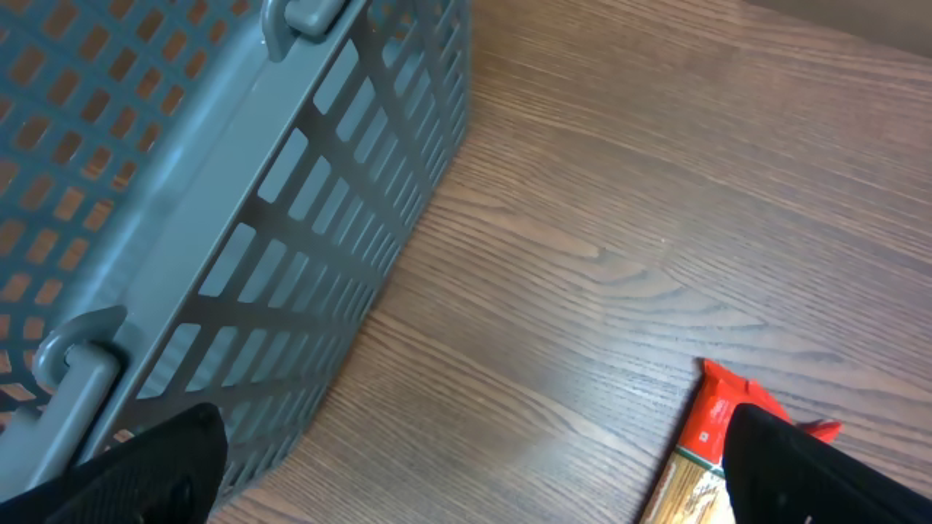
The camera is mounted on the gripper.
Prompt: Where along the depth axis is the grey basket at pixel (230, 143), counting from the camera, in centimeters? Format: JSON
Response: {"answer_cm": 13.8}

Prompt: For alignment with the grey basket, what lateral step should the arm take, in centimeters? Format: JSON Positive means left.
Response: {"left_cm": 6.9}

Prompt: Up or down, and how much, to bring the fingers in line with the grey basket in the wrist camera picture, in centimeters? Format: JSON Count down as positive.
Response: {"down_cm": -4.3}

